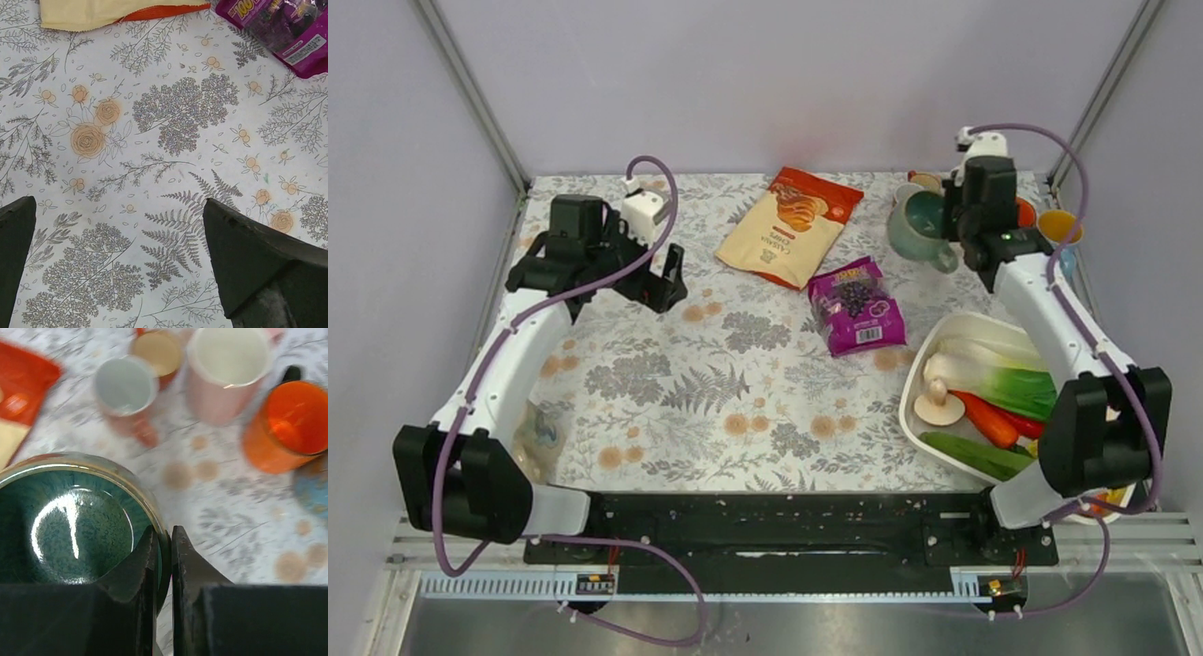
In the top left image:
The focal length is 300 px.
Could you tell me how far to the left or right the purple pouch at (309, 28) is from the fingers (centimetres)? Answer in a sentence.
Taken left-right from the claw, the purple pouch at (309, 28) is located 19.5 centimetres to the right.
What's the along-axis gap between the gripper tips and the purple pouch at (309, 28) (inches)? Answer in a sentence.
The forward distance from the fingertips along the tool axis to the purple pouch at (309, 28) is 8.7 inches.
